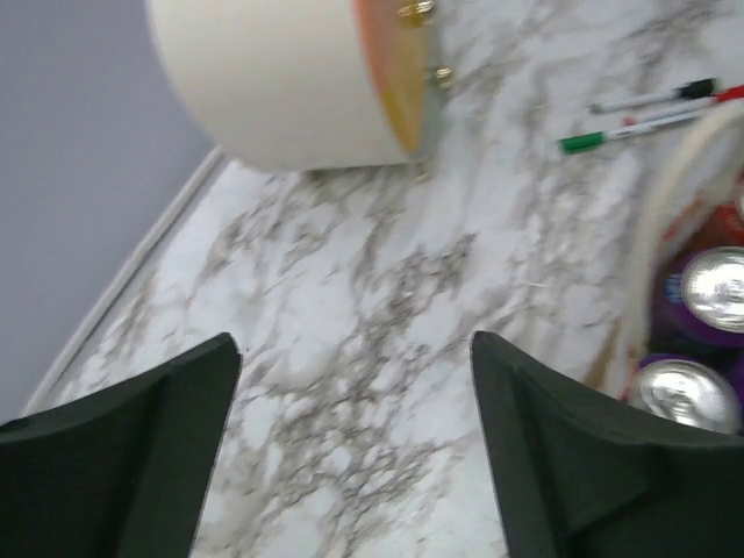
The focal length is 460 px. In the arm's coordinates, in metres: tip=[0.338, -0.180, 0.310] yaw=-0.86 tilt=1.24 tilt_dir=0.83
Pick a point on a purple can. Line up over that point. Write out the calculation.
Purple can: at (699, 299)
Spot straight below the gripper: (472, 408)
Error right in the picture ≈ 0.158 m
Error up in the picture ≈ 0.052 m
Picture right, in the arm's axes = (cos(yaw), sin(yaw)) = (cos(-0.86), sin(-0.86)) = (0.652, -0.758)
Picture up, in the arm's axes = (-sin(yaw), cos(yaw)) = (0.758, 0.652)
Move = error right * picture right + error up * picture up = 0.158 * (0.652, -0.758) + 0.052 * (0.758, 0.652) = (0.142, -0.086) m
New position = tip + move = (0.338, -0.180) + (0.142, -0.086) = (0.480, -0.266) m
Distance to move = sqrt(0.142^2 + (-0.086)^2) = 0.166 m
Lined up before the move (within 0.02 m)? 0.166 >= 0.02, so no
